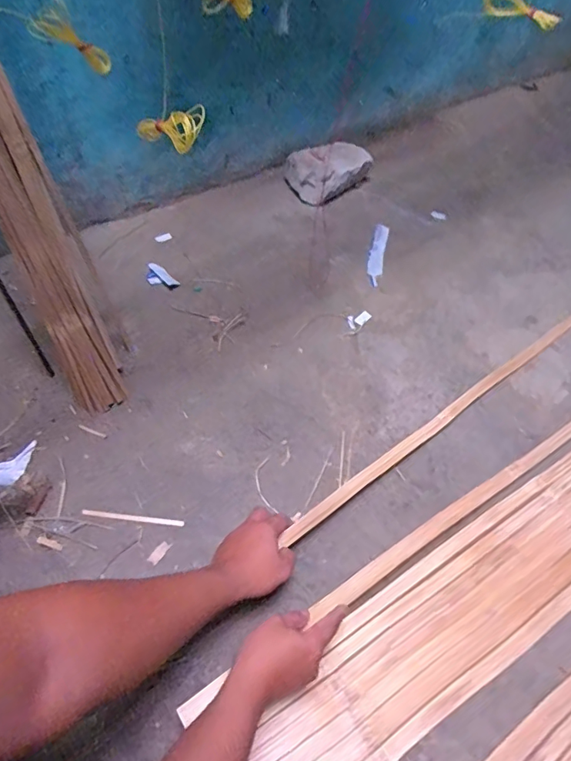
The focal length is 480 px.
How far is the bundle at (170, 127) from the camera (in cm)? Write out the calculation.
Opposite edges: (137, 133), (205, 114)
True span ≈ 6.3 cm
Span in pixels = sqrt((205 - 137)^2 + (133 - 114)^2) = 71 px
Distance from the camera = focal length * true span / span in pixels = 480 * 6.3 / 71 = 42.6 cm
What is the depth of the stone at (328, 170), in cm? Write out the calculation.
Opposite edges: (290, 189), (361, 147)
True span ≈ 20.1 cm
Span in pixels = sqrt((361 - 290)^2 + (189 - 147)^2) = 82 px
Distance from the camera = focal length * true span / span in pixels = 480 * 20.1 / 82 = 117.7 cm
